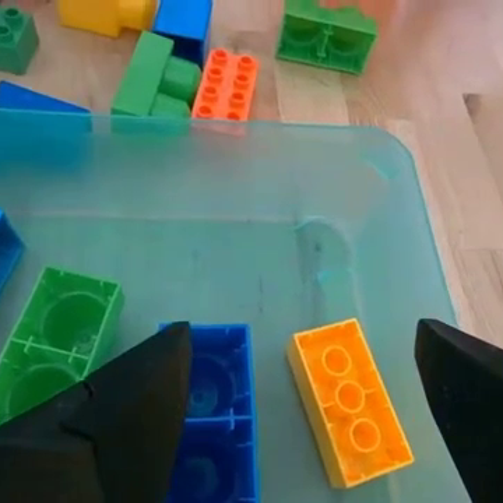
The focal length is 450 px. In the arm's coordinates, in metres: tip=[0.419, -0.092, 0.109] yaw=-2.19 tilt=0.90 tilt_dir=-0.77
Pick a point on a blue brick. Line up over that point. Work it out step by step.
Blue brick: at (217, 405)
Where the gripper would land: (261, 390)
Gap right in the picture ≈ -0.013 m
Gap up in the picture ≈ -0.003 m
Picture right, in the arm's axes = (cos(yaw), sin(yaw)) = (cos(-2.19), sin(-2.19)) = (-0.580, -0.814)
Picture up, in the arm's axes = (-sin(yaw), cos(yaw)) = (0.814, -0.580)
Move = gap right · picture right + gap up · picture up = -0.013 · (-0.580, -0.814) + (-0.003) · (0.814, -0.580) = (0.005, 0.012) m
New position = tip + move = (0.419, -0.092) + (0.005, 0.012) = (0.424, -0.080) m
Distance to move = √(0.005² + 0.012²) = 0.013 m
Lined up before moving (within 0.02 m)? 0.013 < 0.02, so yes
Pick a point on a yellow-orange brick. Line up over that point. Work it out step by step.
Yellow-orange brick: at (354, 401)
Where the gripper would land: (261, 390)
Gap right in the picture ≈ 0.047 m
Gap up in the picture ≈ 0.005 m (as if seen from straight overhead; perspective puts the point's pixel below the landing spot)
Picture right, in the arm's axes = (cos(yaw), sin(yaw)) = (cos(-2.19), sin(-2.19)) = (-0.580, -0.814)
Picture up, in the arm's axes = (-sin(yaw), cos(yaw)) = (0.814, -0.580)
Move = gap right · picture right + gap up · picture up = 0.047 · (-0.580, -0.814) + 0.005 · (0.814, -0.580) = (-0.023, -0.041) m
New position = tip + move = (0.419, -0.092) + (-0.023, -0.041) = (0.396, -0.133) m
Distance to move = √((-0.023)² + (-0.041)²) = 0.047 m
Lined up before moving (within 0.02 m)? 0.047 ≥ 0.02, so no
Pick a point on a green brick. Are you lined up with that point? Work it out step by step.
Green brick: at (49, 348)
Where the gripper would land: (261, 390)
Gap right in the picture ≈ -0.075 m
Gap up in the picture ≈ 0.016 m
Picture right, in the arm's axes = (cos(yaw), sin(yaw)) = (cos(-2.19), sin(-2.19)) = (-0.580, -0.814)
Picture up, in the arm's axes = (-sin(yaw), cos(yaw)) = (0.814, -0.580)
Move = gap right · picture right + gap up · picture up = -0.075 · (-0.580, -0.814) + 0.016 · (0.814, -0.580) = (0.057, 0.052) m
New position = tip + move = (0.419, -0.092) + (0.057, 0.052) = (0.476, -0.040) m
Distance to move = √(0.057² + 0.052²) = 0.077 m
Lined up (within 0.02 m)? 0.077 ≥ 0.02, so no
